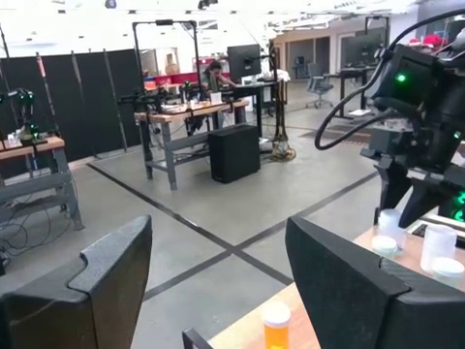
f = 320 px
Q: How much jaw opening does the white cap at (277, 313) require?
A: 0.024 m
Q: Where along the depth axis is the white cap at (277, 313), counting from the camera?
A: 0.295 m
